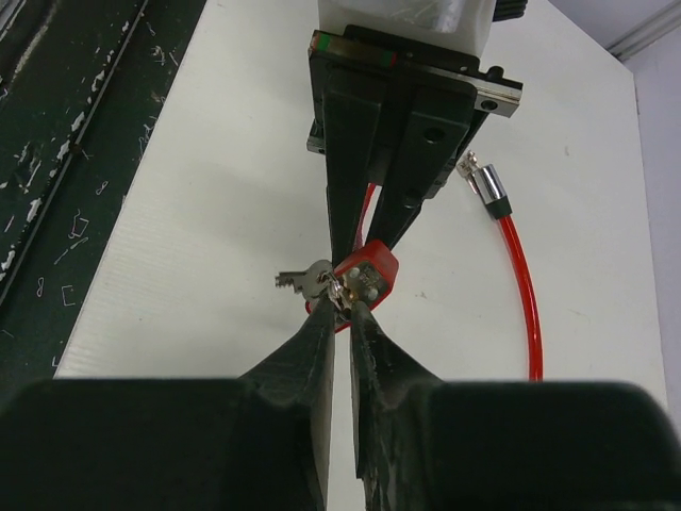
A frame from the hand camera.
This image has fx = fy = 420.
How far from the camera would you say point (496, 153) is (centimetres)? Tell me briefly.
Approximately 50.6 cm.

What depth would a depth sensor at the camera report for point (273, 235) (centimetres)? Tell me briefly.
Somewhere near 33.9 cm.

Does point (110, 31) lie farther from the camera than point (614, 216)? (Y/N)
N

How far away from the viewer does point (562, 100) sit (centimetres)? Tell me briefly.
Maybe 61.6 cm.

Compared with point (262, 209), is point (2, 184) closer to the camera? (Y/N)
Y

Tell me the distance between point (496, 153) and point (110, 31). (in centimetres) Answer in a sentence.
That's roughly 41.3 cm.

Could you work out the distance between point (562, 100) and point (262, 209) (centimetres)? Answer in a sentence.
That's roughly 51.8 cm.

